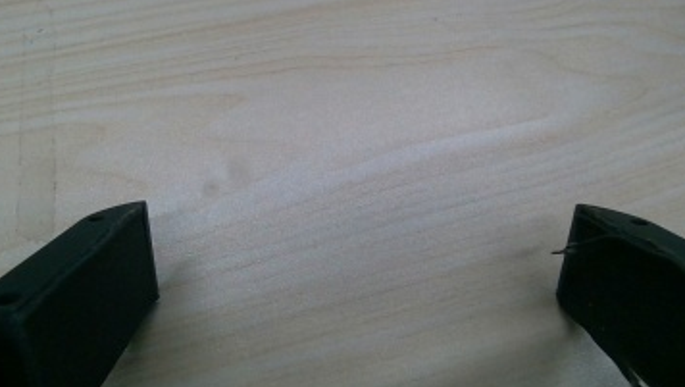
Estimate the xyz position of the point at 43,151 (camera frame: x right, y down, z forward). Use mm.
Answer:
(-92, -13, 123)

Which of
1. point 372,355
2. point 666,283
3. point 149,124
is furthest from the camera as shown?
point 149,124

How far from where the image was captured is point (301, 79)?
13.9cm

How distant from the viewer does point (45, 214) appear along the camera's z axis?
0.115m

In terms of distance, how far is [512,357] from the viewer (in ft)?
0.340

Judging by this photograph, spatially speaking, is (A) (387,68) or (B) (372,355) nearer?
(B) (372,355)

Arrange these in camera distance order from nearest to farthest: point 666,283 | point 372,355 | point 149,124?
point 666,283 < point 372,355 < point 149,124

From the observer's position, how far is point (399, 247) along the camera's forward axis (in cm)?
11.5

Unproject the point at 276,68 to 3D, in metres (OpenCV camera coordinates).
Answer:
(-0.023, -0.042, 0.141)

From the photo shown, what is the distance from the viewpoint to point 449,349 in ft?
0.340

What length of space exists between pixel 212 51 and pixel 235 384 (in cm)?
10.8

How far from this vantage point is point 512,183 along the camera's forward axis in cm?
12.3

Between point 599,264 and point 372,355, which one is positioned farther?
point 372,355

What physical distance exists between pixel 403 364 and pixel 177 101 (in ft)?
0.341

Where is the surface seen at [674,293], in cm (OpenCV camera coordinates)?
(5.0, 1.5, 6.5)

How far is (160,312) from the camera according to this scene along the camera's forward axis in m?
0.103

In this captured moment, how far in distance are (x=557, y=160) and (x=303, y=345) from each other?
0.090 metres

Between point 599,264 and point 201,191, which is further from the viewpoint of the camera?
point 201,191

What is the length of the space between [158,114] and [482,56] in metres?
0.109

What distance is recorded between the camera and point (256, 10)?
0.153m

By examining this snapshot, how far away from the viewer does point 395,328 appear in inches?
4.14

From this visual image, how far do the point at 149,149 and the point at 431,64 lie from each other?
0.096m

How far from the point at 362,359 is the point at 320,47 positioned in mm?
102
